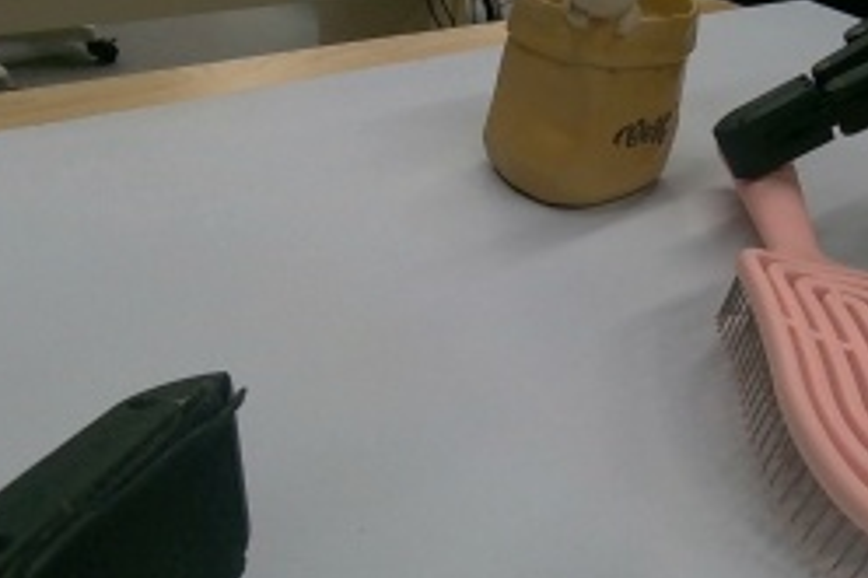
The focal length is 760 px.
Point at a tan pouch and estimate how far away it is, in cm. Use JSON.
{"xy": [582, 110], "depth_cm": 29.4}
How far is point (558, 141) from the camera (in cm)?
30.3
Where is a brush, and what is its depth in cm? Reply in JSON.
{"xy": [866, 362], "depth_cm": 20.4}
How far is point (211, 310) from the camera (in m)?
0.244
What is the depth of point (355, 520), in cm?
18.7
